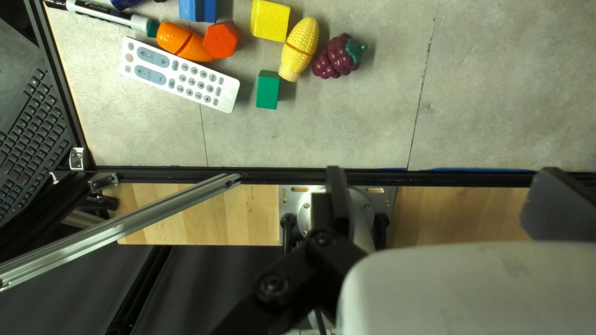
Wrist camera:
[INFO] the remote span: 14.9 cm.
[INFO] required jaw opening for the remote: 4.7 cm.
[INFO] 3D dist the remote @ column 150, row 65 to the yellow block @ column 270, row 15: 16.5 cm.
